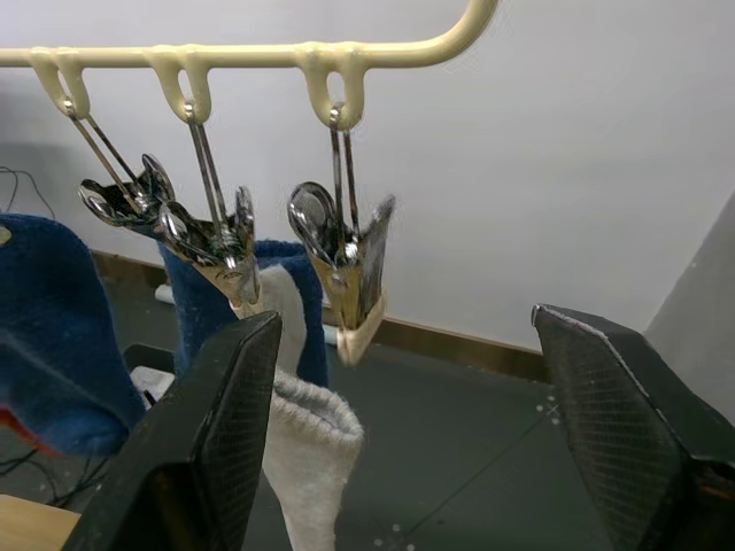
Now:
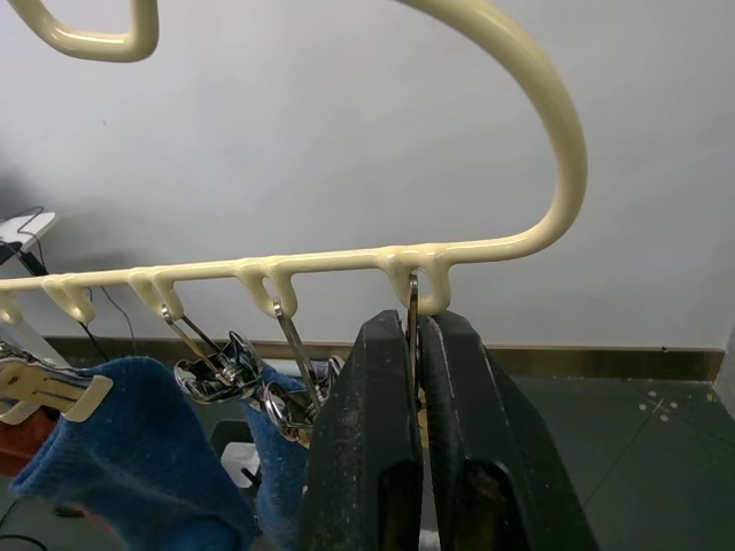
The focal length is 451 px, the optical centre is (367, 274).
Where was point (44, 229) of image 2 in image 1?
out of view
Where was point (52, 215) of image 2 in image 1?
out of view
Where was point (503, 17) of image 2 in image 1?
out of view
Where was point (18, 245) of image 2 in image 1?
out of view
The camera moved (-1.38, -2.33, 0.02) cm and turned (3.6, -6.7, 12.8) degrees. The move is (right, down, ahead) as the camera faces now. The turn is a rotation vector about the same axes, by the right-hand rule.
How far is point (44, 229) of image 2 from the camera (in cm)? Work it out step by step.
In image 1: out of view, so can't triangulate
Depth by eye ≈ 95.7 cm
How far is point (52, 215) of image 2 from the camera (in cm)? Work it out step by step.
In image 1: out of view, so can't triangulate
Depth by eye ≈ 97.6 cm
